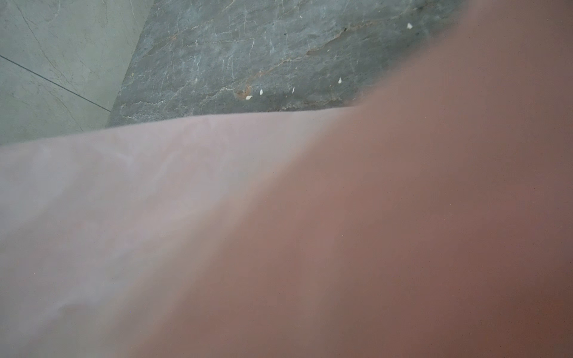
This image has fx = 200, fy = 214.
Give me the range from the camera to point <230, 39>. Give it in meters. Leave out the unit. 0.234
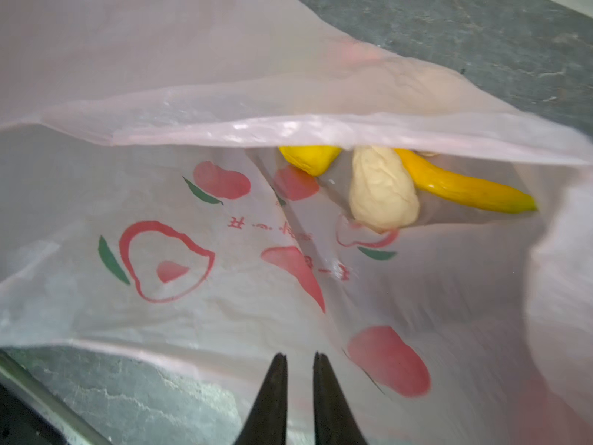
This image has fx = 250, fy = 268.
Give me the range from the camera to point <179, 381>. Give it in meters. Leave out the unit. 0.244
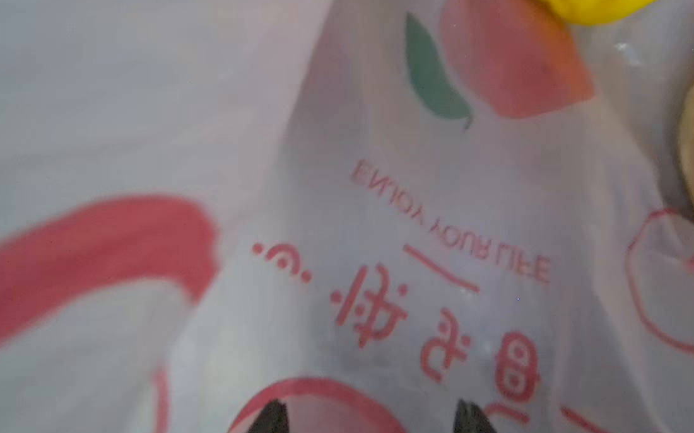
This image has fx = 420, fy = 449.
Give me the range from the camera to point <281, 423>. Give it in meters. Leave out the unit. 0.093
